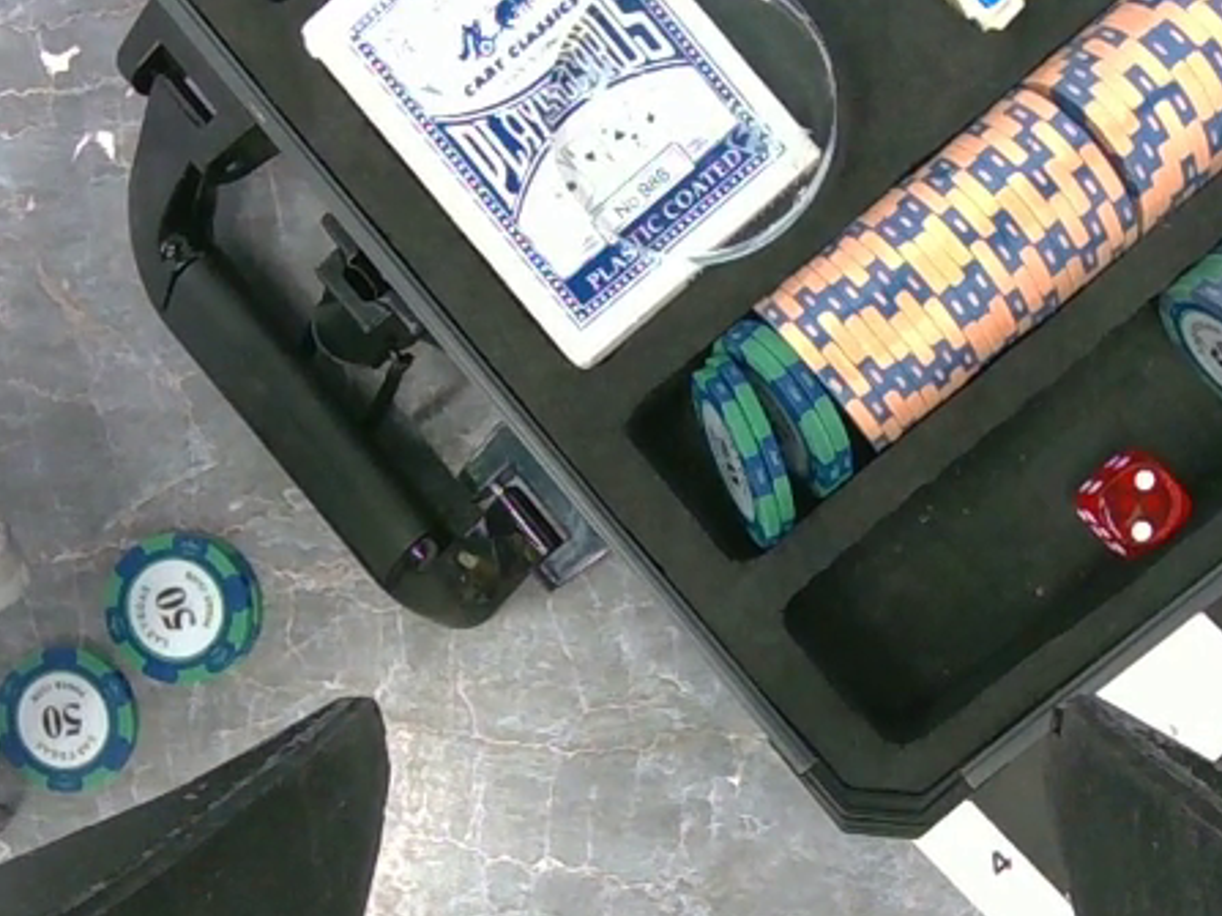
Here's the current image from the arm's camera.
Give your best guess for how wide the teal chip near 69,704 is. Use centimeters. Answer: about 3.9 centimeters
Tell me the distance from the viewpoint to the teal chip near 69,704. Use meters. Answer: about 0.319 meters
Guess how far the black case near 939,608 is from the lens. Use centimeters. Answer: about 27.0 centimeters
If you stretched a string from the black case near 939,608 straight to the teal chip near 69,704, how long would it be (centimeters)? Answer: about 23.3 centimeters
